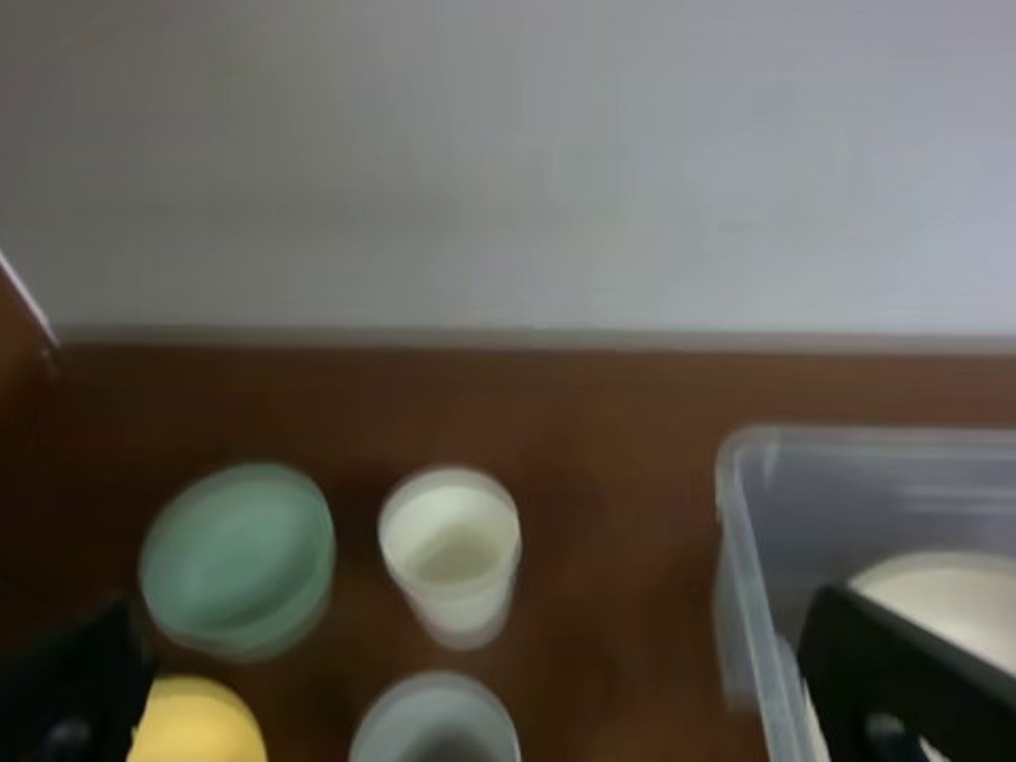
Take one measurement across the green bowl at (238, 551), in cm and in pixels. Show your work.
Real size ≈ 12.4 cm
Edge pixels: (237, 466), (237, 657)
Apparent size = 657 − 466 = 191 px
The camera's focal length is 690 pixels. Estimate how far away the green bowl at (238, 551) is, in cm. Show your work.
Distance from the camera = focal length × real size ÷ apparent size = 690 × 12.4 ÷ 191 = 44.8 cm
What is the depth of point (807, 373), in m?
0.56
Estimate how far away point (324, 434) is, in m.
0.55
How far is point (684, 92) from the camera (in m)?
0.45
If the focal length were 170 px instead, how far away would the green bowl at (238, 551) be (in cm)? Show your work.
Distance from the camera = focal length × real size ÷ apparent size = 170 × 12.4 ÷ 191 = 11.0 cm
